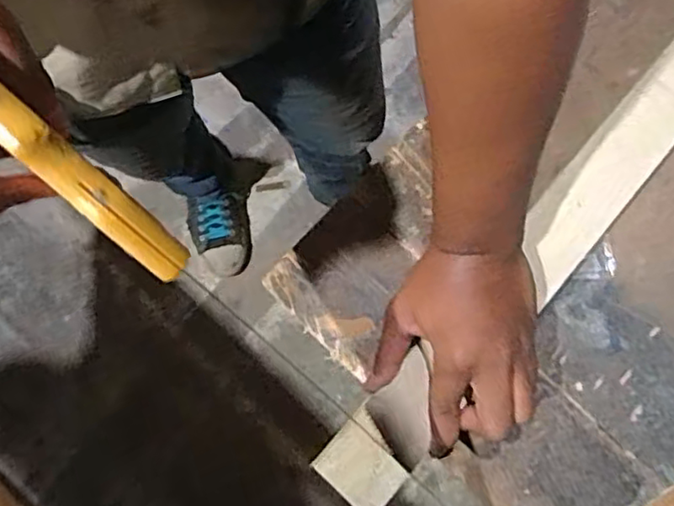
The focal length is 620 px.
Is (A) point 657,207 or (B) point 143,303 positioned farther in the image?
(B) point 143,303

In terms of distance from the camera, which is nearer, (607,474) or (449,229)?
(449,229)

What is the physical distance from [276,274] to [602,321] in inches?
9.45

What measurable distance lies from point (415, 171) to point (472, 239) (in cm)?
11.1

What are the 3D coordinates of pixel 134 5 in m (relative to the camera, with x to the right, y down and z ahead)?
(-0.134, -0.164, 0.390)

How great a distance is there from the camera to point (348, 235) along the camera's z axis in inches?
18.57

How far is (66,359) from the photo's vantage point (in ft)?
3.976

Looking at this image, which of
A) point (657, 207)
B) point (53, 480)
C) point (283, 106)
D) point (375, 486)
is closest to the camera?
point (375, 486)

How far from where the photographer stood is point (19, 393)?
1201 mm

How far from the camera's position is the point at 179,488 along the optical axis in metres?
1.182

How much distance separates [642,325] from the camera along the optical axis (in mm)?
462

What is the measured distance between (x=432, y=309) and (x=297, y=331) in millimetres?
830

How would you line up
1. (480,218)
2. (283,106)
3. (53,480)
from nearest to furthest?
1. (480,218)
2. (283,106)
3. (53,480)

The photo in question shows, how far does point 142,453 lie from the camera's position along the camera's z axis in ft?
3.865

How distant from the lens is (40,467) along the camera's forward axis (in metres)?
1.175

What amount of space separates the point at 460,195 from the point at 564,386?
0.591 ft

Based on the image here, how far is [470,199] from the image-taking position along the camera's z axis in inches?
14.16

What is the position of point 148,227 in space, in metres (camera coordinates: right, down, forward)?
(-0.087, -0.013, 0.287)

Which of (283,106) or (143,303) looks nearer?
(283,106)

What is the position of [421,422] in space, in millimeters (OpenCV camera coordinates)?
(56, 110, 438)

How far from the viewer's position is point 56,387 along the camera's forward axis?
47.47 inches

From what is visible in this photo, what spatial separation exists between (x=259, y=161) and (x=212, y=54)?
2.643 feet

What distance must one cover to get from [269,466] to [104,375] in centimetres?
35.2
